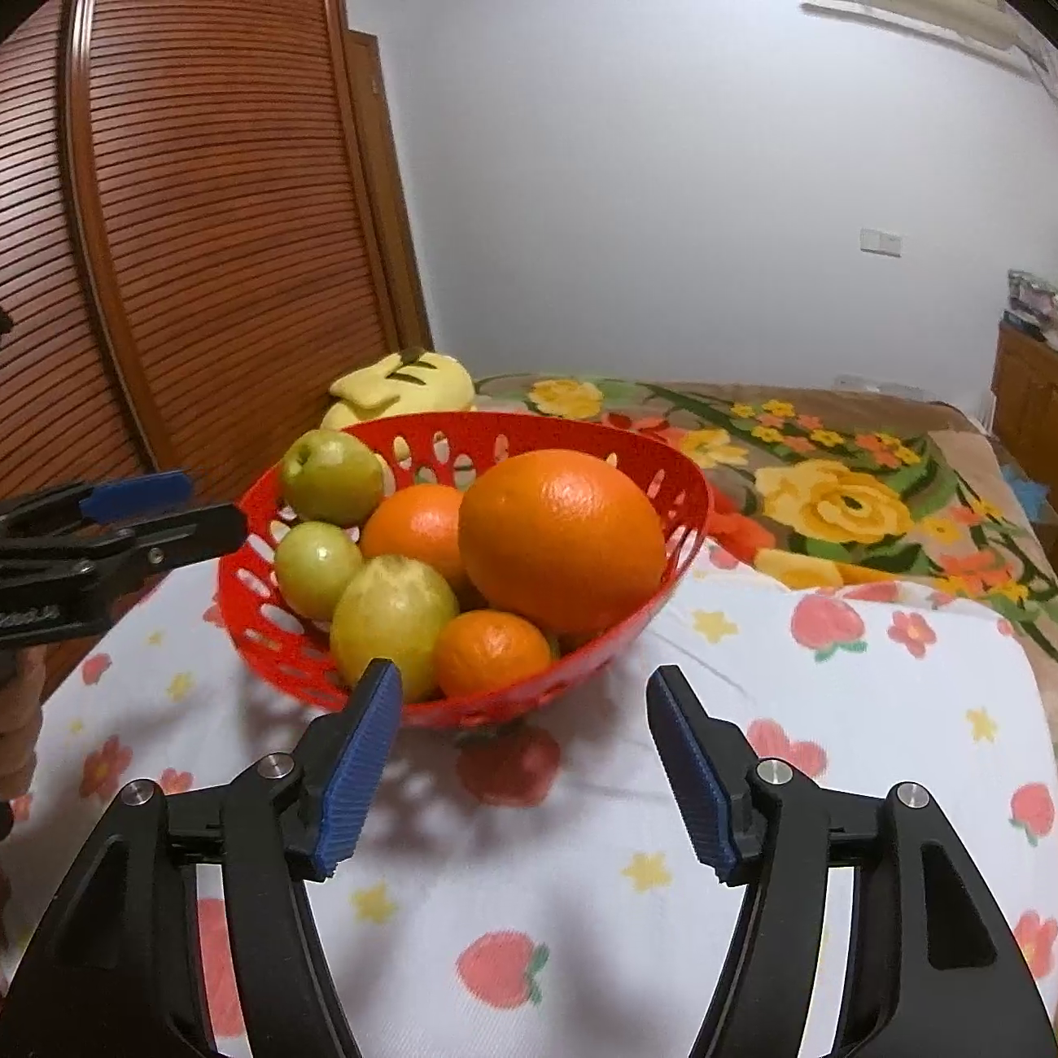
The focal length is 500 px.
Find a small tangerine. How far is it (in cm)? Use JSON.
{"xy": [493, 652], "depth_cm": 17.5}
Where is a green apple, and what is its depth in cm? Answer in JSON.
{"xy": [330, 477], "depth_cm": 24.6}
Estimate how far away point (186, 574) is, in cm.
37.9
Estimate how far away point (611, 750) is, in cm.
21.8
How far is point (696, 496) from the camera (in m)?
0.21
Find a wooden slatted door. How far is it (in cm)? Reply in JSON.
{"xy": [212, 245], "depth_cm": 65.7}
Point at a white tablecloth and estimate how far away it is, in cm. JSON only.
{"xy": [847, 733], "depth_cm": 19.6}
